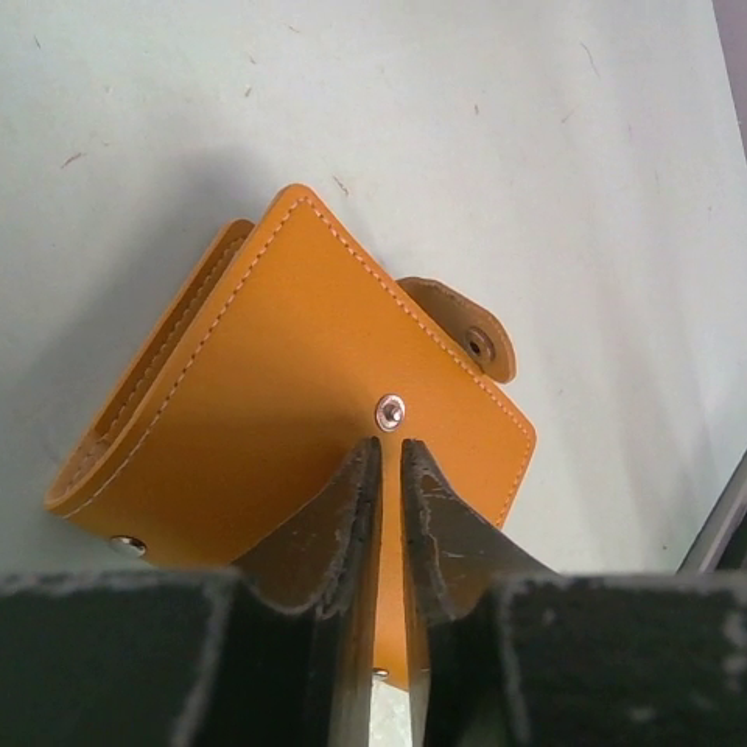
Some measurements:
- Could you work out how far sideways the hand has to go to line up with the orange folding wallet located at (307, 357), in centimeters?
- Best guess: 1.7 cm to the left.
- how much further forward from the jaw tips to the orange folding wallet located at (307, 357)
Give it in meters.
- Still 0.009 m.
